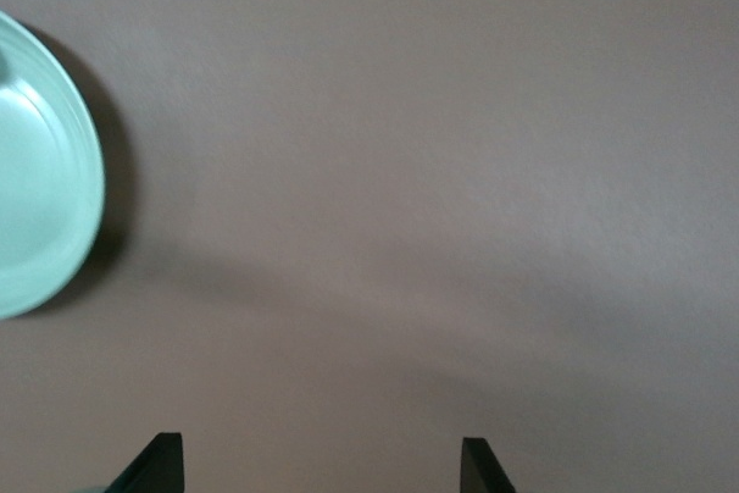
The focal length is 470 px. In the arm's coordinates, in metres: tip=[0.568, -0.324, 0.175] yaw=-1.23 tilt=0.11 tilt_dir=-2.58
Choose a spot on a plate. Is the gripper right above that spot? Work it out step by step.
Plate: at (29, 154)
Spot straight below the gripper: (332, 322)
Offset right in the image ≈ -0.193 m
Offset up in the image ≈ 0.121 m
Image right, in the arm's axes = (cos(yaw), sin(yaw)) = (cos(-1.23), sin(-1.23)) = (0.334, -0.942)
Image up, in the arm's axes = (-sin(yaw), cos(yaw)) = (0.942, 0.334)
Move = offset right * image right + offset up * image up = -0.193 * (0.334, -0.942) + 0.121 * (0.942, 0.334) = (0.050, 0.222) m
Goal = tip + move = (0.568, -0.324) + (0.050, 0.222) = (0.618, -0.102) m
Length of the move = sqrt(0.050^2 + 0.222^2) = 0.228 m
Lined up (within 0.02 m)? 0.228 >= 0.02, so no
